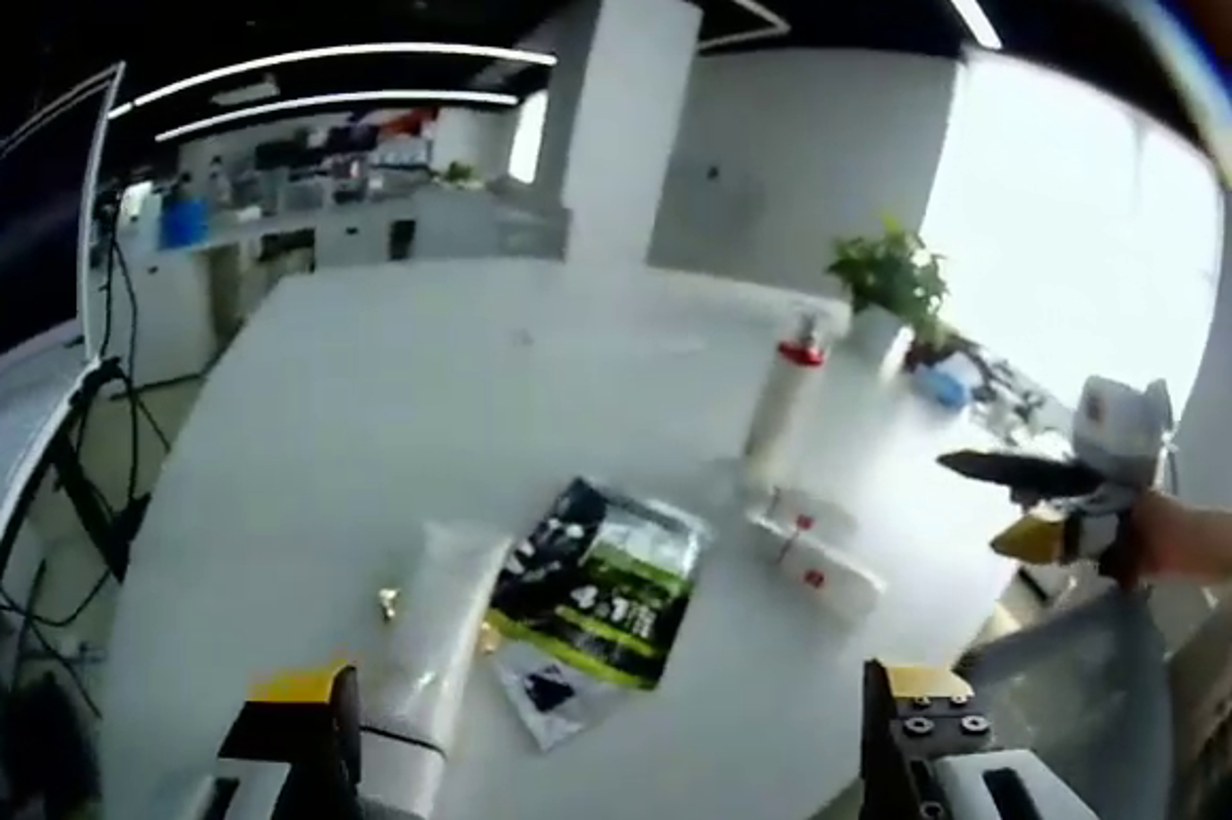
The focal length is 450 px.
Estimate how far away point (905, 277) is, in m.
0.807
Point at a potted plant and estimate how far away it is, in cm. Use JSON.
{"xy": [895, 281], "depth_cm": 81.9}
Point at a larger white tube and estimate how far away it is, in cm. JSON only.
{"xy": [432, 655], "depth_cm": 19.4}
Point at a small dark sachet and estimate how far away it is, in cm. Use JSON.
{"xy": [549, 691], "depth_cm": 21.5}
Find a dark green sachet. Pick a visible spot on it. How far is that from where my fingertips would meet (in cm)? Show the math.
Where the fingertips would meet: pixel (589, 650), depth: about 12.4 cm
Dark green sachet: pixel (606, 581), depth: about 28.1 cm
Forward = object depth - fingertip depth = 28.1 - 12.4 = 15.7 cm
Right of the fingertips: about 0.8 cm
Down from the fingertips: about 1.6 cm
Straight-line distance = sqrt(forward^2 + right^2 + down^2) = sqrt(15.7^2 + 0.8^2 + 1.6^2) = 15.8 cm
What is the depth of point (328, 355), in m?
0.480
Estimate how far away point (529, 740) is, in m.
0.193
